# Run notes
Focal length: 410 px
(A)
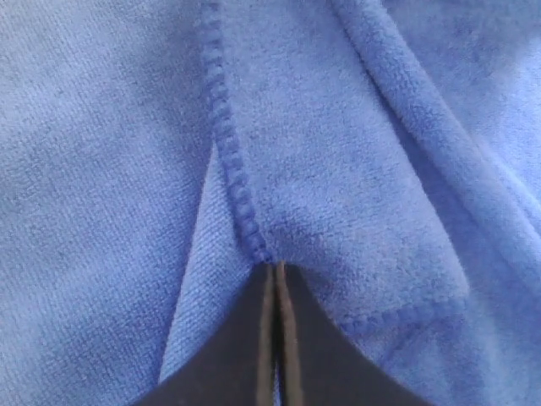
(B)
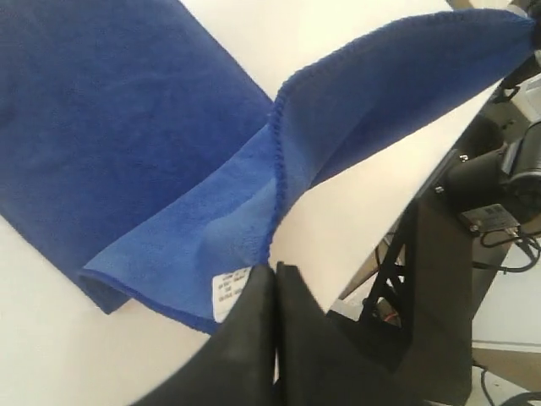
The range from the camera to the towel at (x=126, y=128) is 42.7 cm.
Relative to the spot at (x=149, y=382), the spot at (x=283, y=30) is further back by 18.3 cm.
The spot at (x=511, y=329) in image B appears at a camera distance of 126.3 cm.
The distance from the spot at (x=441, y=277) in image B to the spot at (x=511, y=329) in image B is 92.1 cm.
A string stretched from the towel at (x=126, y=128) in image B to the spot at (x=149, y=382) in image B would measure 24.3 cm.
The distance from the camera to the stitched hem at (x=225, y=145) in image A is 11.8 cm.
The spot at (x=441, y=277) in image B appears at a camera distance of 55.6 cm.
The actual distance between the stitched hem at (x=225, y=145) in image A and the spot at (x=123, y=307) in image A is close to 5.1 cm.
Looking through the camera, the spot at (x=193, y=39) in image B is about 49.1 cm away.
